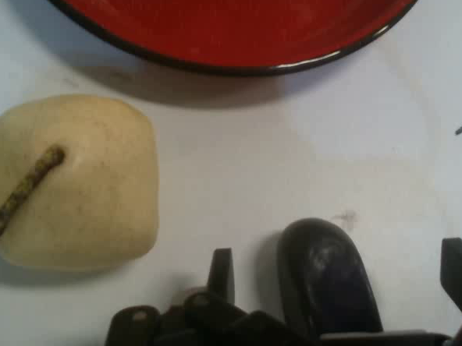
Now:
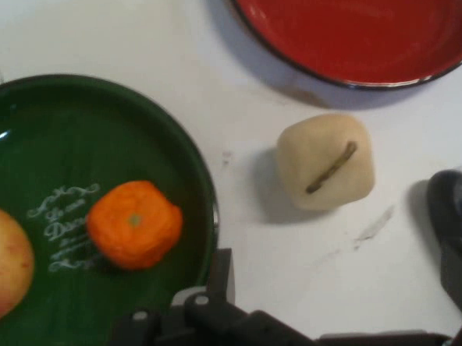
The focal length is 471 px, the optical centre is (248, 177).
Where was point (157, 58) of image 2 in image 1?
out of view
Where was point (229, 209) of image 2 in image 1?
out of view
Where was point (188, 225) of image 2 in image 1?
out of view
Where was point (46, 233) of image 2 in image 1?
out of view
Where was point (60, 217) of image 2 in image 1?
out of view
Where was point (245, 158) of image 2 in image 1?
out of view
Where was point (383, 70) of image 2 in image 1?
[244, 51]
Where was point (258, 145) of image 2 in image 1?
hidden
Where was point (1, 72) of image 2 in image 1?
out of view
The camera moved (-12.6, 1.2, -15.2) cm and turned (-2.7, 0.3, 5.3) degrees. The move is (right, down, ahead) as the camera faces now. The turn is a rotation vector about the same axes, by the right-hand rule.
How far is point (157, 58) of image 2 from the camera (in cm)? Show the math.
Same point in image 1: out of view, so can't triangulate
Estimated depth ≈ 39.3 cm
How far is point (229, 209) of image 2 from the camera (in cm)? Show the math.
Same point in image 1: out of view, so can't triangulate
Estimated depth ≈ 37.0 cm
